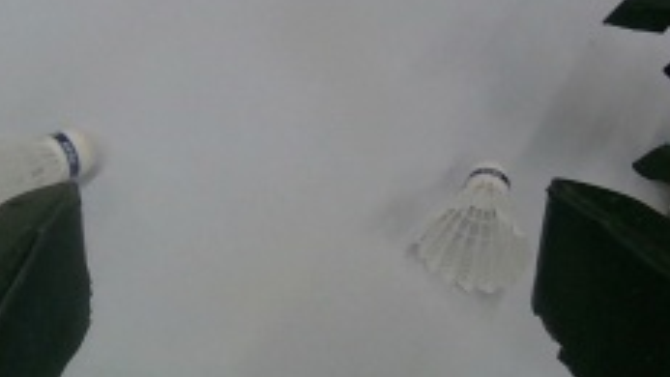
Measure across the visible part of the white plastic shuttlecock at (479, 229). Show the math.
Real size ≈ 5.6 cm
Edge pixels: (451, 207), (523, 265)
Size in pixels = √((523 − 451)² + (265 − 207)²) = 92 px
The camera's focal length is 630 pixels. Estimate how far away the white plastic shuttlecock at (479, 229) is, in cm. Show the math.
Distance from the camera = focal length × real size / size in pixels = 630 × 5.6 / 92 = 38.3 cm
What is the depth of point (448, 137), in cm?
41.7
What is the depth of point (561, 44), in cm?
47.5
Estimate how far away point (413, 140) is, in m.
0.409
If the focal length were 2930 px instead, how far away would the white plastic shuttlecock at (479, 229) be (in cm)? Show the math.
Distance from the camera = focal length × real size / size in pixels = 2930 × 5.6 / 92 = 178.3 cm
